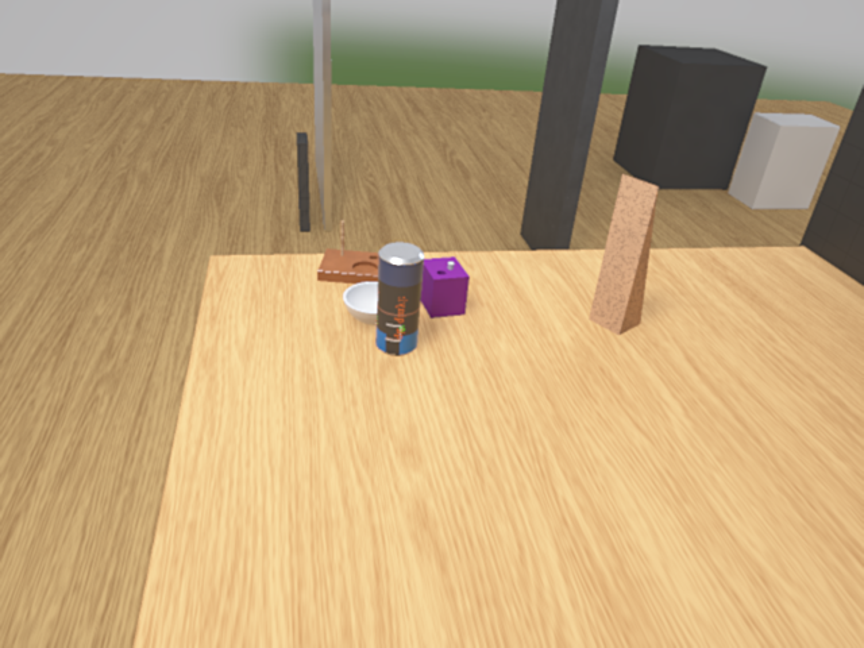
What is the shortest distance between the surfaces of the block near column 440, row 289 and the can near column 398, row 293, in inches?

2 inches

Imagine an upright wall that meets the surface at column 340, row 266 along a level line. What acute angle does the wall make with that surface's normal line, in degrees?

2 deg

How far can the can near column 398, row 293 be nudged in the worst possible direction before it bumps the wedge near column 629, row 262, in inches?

10 inches

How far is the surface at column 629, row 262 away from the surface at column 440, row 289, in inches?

10 inches

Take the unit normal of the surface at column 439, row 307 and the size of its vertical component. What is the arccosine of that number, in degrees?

90 deg

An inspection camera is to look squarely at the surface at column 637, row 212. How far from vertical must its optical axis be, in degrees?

90 deg

